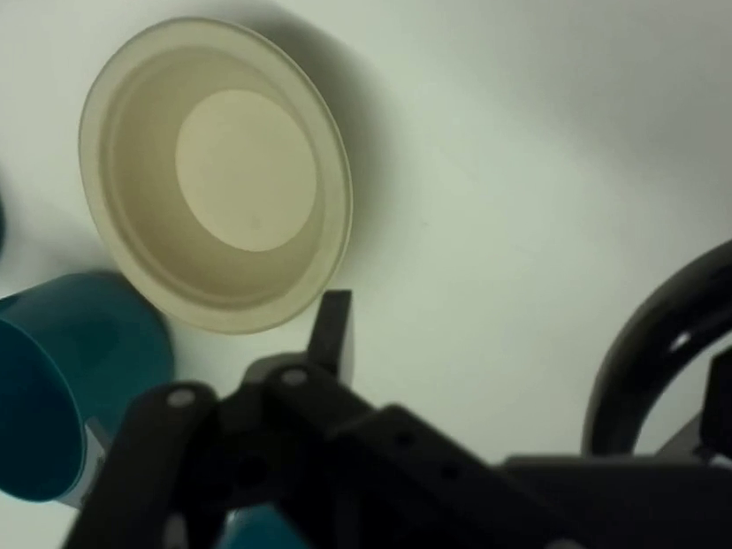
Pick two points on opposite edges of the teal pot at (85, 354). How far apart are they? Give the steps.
Real size ≈ 12.2 cm
Edges: (25, 290), (72, 507)
Apparent size = √((72 - 25)² + (507 - 290)²) = 222 px
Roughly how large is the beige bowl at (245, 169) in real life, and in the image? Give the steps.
Real size ≈ 15.6 cm
Edges: (144, 32), (288, 319)
Apparent size = √((288 - 144)² + (319 - 32)²) = 321 px
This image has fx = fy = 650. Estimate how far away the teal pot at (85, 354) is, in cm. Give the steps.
Depth = focal length · real size / apparent size = 650 · 12.2 / 222 = 35.7 cm
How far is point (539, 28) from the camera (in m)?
0.283
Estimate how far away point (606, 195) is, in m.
0.292
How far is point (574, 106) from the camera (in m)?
0.287
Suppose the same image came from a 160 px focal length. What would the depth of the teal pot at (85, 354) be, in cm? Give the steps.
Depth = focal length · real size / apparent size = 160 · 12.2 / 222 = 8.8 cm
